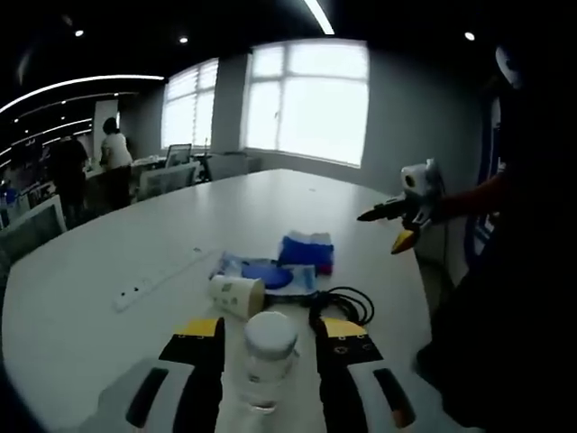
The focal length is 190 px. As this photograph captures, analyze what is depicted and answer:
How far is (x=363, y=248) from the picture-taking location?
0.527 m

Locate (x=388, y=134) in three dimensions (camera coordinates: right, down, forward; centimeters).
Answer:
(114.6, -100.0, 165.1)

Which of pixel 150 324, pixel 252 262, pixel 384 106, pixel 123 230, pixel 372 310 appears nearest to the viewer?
pixel 150 324

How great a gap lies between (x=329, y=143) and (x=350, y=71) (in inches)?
39.87

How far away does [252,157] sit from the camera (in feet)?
8.533

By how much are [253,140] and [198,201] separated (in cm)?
217.9

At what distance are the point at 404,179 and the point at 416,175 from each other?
3.5 centimetres

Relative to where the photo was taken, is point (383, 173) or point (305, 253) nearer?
point (305, 253)

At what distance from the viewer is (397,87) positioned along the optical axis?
4.471ft

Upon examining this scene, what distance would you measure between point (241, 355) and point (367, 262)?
0.381 meters

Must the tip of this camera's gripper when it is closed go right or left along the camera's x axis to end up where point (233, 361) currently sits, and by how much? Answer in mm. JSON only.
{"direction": "left", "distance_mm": 67}

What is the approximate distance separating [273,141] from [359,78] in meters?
1.452

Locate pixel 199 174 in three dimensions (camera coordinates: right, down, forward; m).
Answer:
(-0.521, -0.339, 1.109)

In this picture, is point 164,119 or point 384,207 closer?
point 384,207

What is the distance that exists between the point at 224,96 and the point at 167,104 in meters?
1.933

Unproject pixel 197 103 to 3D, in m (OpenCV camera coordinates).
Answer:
(-1.548, -2.303, 2.750)

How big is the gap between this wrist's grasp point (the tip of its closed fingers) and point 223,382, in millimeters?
191

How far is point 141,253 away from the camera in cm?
42.2

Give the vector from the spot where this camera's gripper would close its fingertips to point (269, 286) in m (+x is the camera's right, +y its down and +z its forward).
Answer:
(-0.021, 0.060, 0.228)

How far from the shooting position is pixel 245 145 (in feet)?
8.847

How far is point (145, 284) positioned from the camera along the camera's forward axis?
32.9 cm

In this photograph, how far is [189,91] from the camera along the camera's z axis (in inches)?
107.07

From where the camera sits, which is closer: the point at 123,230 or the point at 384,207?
the point at 384,207

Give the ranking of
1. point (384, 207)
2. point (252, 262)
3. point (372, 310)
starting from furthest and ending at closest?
1. point (252, 262)
2. point (384, 207)
3. point (372, 310)

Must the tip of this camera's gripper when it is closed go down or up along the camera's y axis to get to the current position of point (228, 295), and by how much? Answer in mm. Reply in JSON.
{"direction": "down", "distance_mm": 58}

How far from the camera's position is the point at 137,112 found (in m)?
3.405

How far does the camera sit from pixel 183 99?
2848 mm
